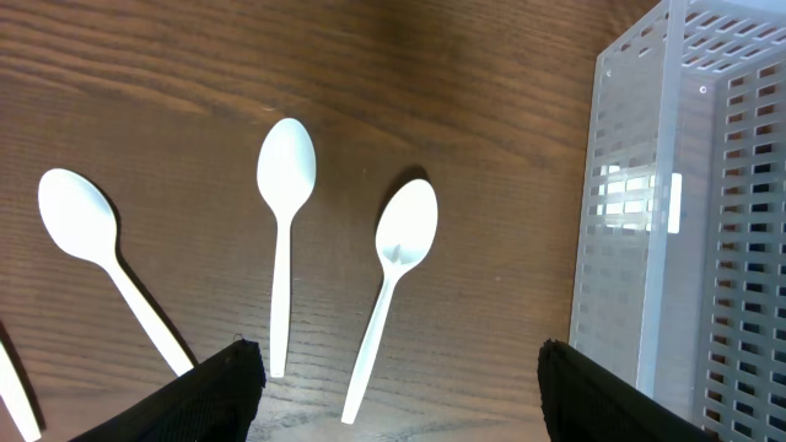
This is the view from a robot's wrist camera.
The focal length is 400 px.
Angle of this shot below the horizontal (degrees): 83
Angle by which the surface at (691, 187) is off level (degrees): 1
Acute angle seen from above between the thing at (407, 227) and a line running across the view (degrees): 67
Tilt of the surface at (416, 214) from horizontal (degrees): 5
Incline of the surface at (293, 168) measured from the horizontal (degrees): 5
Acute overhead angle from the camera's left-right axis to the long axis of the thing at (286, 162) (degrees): 89
